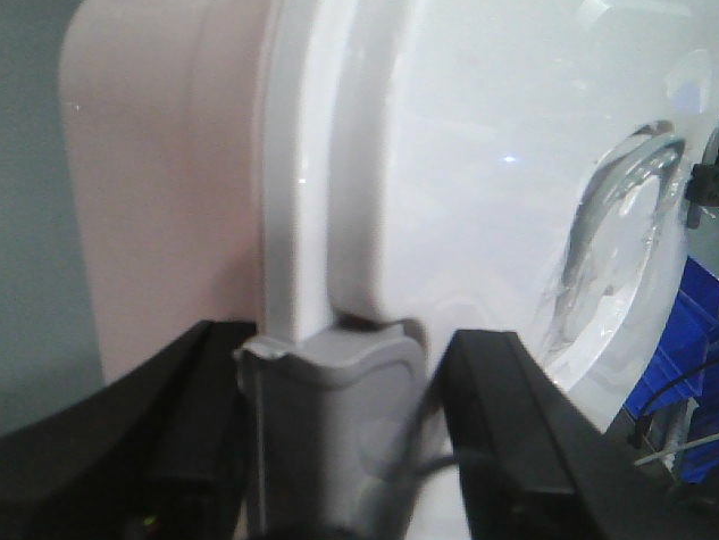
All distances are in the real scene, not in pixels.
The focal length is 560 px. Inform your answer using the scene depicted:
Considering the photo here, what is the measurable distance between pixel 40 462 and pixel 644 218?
24.9 centimetres

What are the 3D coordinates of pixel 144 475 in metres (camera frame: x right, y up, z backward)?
(-0.030, -0.029, -0.080)

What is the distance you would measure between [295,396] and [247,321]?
0.86 inches

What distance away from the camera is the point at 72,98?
112mm

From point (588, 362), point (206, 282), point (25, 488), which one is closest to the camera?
point (25, 488)

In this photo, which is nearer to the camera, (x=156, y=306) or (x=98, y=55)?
(x=98, y=55)

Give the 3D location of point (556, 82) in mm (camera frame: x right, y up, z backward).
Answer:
(45, 43, -129)

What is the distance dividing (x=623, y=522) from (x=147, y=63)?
10.1 cm

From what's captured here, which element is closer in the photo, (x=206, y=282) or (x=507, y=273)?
(x=206, y=282)

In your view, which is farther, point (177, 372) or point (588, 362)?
point (588, 362)

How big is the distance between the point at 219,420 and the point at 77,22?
8.4 cm

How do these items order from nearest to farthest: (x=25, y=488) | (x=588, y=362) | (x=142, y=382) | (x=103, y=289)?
(x=25, y=488) → (x=142, y=382) → (x=103, y=289) → (x=588, y=362)

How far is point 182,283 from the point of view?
0.115 metres

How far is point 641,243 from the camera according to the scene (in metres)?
0.275

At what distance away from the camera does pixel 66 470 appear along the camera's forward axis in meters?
0.066

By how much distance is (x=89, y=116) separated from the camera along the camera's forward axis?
110mm

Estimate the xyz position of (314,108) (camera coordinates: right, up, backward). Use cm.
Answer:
(-0.7, 2.4, -8.3)

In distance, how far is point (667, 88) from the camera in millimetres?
197

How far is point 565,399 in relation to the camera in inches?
3.61

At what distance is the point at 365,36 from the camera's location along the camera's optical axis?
0.083m

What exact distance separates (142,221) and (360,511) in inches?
2.80

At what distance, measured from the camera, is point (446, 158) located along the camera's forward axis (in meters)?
0.104

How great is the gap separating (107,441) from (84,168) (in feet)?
0.229
